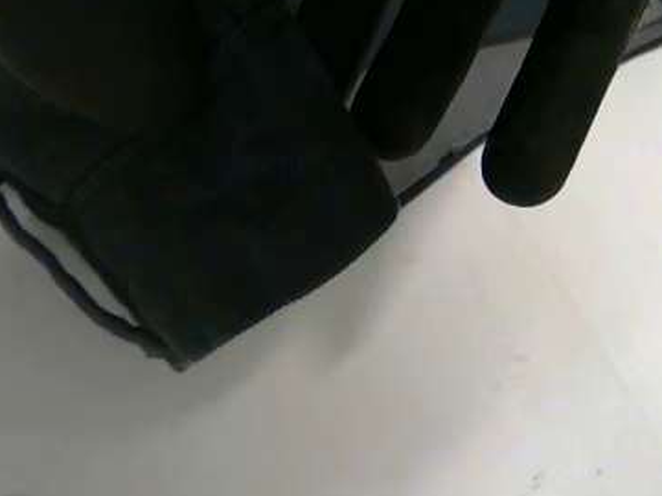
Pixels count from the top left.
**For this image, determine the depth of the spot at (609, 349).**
around 9.5 in

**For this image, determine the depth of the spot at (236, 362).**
around 7.0 in

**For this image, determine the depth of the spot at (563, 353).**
around 9.1 in

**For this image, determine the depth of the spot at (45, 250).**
around 6.3 in

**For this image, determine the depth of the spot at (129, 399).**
around 6.4 in

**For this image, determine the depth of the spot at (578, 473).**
around 8.6 in

